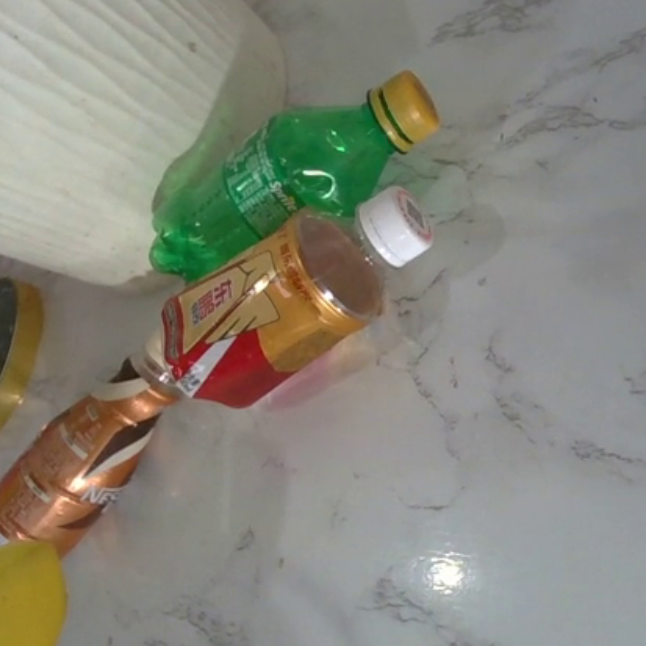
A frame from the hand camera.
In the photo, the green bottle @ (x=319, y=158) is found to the left of the gripper.
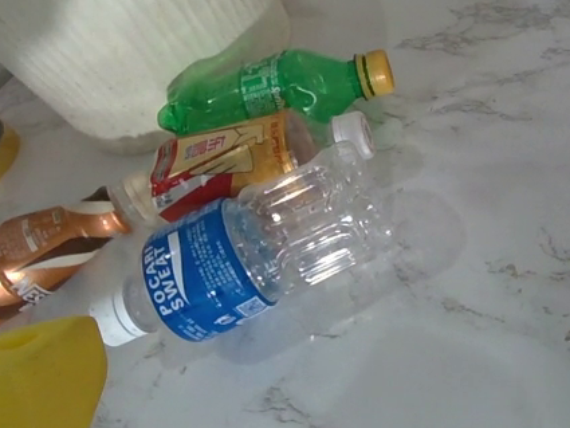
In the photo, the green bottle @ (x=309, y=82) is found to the left of the gripper.
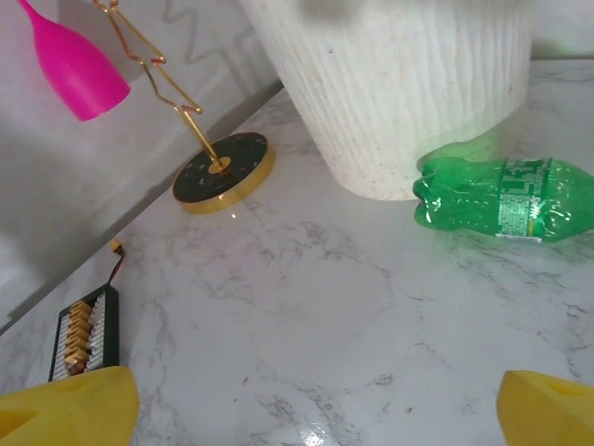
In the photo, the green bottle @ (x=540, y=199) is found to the right of the gripper.
